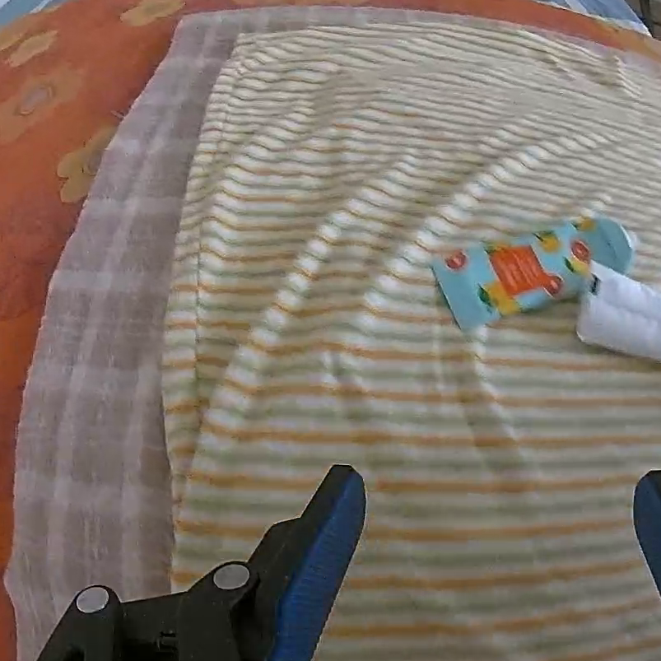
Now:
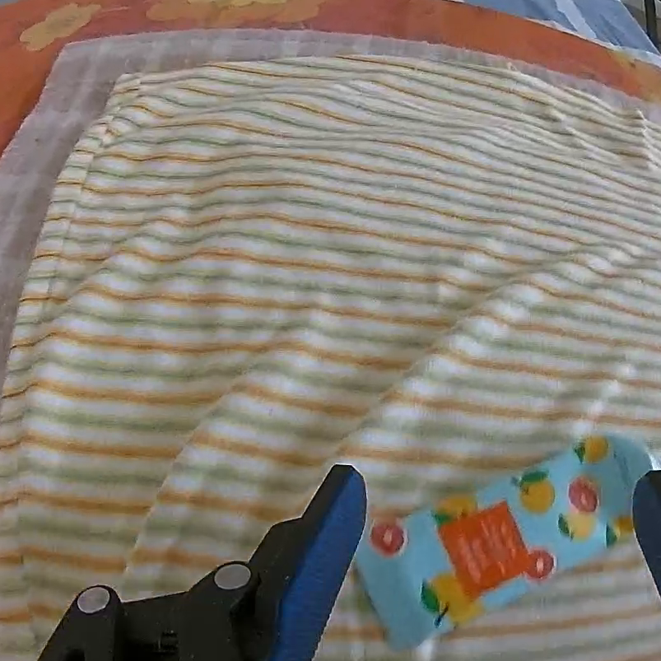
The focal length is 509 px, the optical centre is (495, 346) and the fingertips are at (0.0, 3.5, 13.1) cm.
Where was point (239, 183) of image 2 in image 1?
[344, 92]
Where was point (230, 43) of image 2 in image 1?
[317, 15]
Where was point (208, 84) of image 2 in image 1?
[308, 39]
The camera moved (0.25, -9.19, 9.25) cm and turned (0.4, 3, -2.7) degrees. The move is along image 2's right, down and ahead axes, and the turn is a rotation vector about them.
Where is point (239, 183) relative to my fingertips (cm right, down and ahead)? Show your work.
In image 1: (344, 92)
Lens distortion: too large to triangulate
Depth by eye ≈ 17.4 cm
Right of the camera ≈ -10.1 cm
Down from the camera ≈ -6.4 cm
Offset = (right, down, depth) - fingertips = (-10.1, -6.4, 17.4) - (0.0, 3.5, 13.1) = (-10.1, -9.9, 4.3) cm
Between the fingers? no
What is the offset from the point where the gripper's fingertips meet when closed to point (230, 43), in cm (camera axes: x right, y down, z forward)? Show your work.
In image 1: (317, 15)
Lens distortion: too large to triangulate
Depth by eye ≈ 20.6 cm
Right of the camera ≈ -14.0 cm
Down from the camera ≈ -16.0 cm
Offset = (right, down, depth) - fingertips = (-14.0, -16.0, 20.6) - (0.0, 3.5, 13.1) = (-14.0, -19.5, 7.5) cm
Between the fingers? no
